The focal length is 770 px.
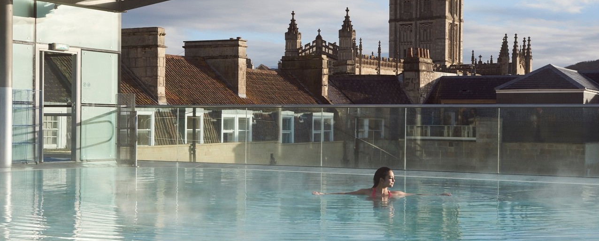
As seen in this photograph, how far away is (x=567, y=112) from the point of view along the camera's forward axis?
15714 millimetres

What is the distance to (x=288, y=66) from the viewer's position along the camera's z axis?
51.6m

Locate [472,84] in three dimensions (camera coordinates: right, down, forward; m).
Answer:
(14.98, -3.16, 66.41)

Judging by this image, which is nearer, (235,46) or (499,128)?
(499,128)

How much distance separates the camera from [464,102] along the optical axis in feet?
214

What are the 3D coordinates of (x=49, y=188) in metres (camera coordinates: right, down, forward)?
(-3.89, 1.06, 12.00)

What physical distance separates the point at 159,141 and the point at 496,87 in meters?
43.0

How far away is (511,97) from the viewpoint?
55834 millimetres

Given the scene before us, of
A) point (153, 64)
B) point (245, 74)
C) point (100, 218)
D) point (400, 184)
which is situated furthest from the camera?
point (245, 74)

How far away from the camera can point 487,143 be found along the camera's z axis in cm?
1641

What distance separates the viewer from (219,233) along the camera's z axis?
753 centimetres

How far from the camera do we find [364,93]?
65.8 meters

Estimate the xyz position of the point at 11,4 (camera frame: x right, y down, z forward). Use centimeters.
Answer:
(-579, -234, 1551)

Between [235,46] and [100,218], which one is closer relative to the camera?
[100,218]

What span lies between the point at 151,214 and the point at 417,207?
352 cm

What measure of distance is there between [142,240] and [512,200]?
6108 mm

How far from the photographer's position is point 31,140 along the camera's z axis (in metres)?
16.6

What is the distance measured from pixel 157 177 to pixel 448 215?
6799 millimetres

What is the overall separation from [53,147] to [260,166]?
5.27 m

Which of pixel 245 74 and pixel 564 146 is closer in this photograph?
pixel 564 146

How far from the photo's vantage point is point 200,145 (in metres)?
19.3

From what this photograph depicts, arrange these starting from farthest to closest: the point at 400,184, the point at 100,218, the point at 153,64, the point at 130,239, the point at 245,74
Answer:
the point at 245,74, the point at 153,64, the point at 400,184, the point at 100,218, the point at 130,239

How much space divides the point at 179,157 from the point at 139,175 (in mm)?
4595
